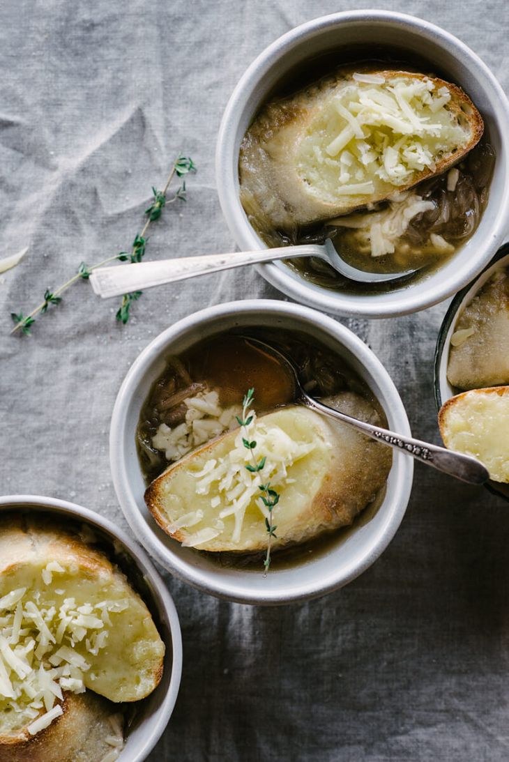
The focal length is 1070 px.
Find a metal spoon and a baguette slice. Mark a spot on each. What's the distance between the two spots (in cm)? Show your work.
Metal spoon: at (215, 263), depth ~ 47.9 cm
Baguette slice: at (291, 468), depth ~ 48.2 cm
Difference in the image plane ~ 9.8 cm
Depth difference = 48.2 - 47.9 = 0.3 cm
Distance = sqrt(difference in the image plane**2 + depth difference**2) = sqrt(9.8**2 + 0.3**2) = 9.8 cm
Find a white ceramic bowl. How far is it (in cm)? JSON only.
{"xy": [199, 563], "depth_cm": 49.6}
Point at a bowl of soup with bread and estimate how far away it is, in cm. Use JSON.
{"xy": [256, 453], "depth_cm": 47.6}
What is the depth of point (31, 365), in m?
0.568
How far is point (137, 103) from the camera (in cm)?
56.8
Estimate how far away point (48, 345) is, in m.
0.569
